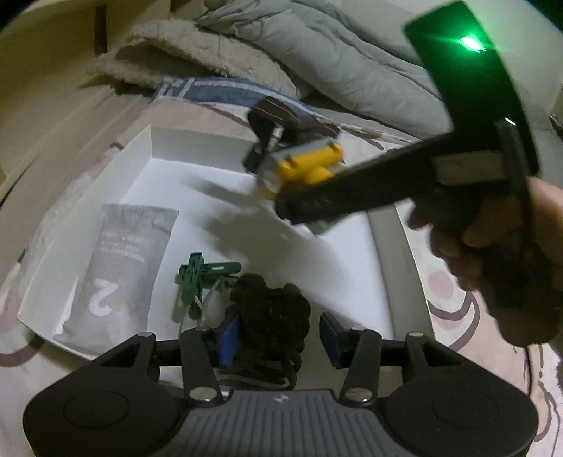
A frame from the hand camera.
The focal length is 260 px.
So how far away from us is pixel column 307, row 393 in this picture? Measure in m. Depth: 0.062 meters.
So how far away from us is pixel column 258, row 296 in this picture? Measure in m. Depth: 0.174 meters.
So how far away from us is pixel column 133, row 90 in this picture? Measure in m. Depth: 0.441 meters.
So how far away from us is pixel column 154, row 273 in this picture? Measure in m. Depth: 0.204 meters.
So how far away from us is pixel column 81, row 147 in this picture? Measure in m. Depth: 0.311 meters.
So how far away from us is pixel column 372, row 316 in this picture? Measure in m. Depth: 0.244 meters.
